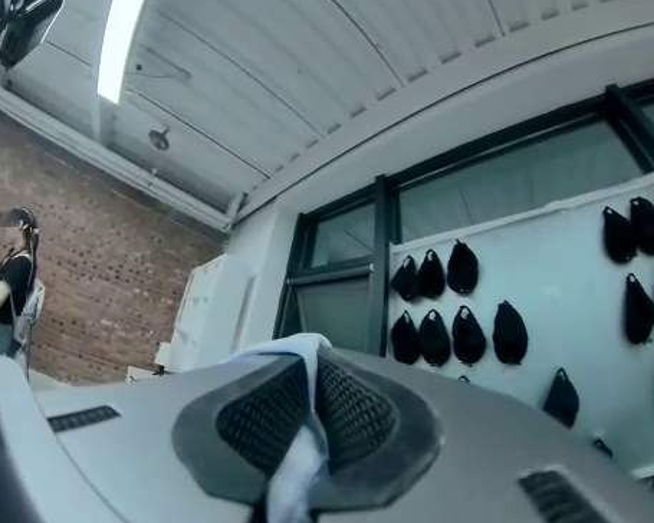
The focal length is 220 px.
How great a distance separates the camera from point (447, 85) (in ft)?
3.139

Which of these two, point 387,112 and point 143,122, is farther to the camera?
point 143,122

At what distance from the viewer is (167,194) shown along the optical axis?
6.251 feet

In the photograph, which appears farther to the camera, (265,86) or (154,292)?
(154,292)

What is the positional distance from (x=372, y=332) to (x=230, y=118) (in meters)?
1.912

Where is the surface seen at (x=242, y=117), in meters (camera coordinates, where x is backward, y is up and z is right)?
(-1.467, 1.167, -0.685)

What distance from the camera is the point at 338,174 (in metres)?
1.621

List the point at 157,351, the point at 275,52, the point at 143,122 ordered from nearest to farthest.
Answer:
the point at 275,52
the point at 143,122
the point at 157,351

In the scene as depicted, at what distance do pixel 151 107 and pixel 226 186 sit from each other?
1.182m

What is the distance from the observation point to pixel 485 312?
899mm

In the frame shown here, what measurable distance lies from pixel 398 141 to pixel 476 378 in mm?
1393

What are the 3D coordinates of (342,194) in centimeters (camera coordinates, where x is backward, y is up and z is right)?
(-183.4, 58.2, 14.1)

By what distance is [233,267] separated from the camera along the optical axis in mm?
1590

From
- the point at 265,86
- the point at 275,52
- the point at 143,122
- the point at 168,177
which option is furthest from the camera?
the point at 168,177

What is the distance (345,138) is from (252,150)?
3.008 ft

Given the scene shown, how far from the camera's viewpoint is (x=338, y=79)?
1.156 meters

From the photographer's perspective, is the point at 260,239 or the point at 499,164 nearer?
the point at 499,164

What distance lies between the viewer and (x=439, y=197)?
1.360m

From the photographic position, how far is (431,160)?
1.336m

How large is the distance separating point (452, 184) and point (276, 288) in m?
1.568

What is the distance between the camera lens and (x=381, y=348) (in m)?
1.101

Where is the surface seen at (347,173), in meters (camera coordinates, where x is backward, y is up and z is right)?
(-1.593, 0.682, 0.160)

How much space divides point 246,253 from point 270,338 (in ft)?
2.881
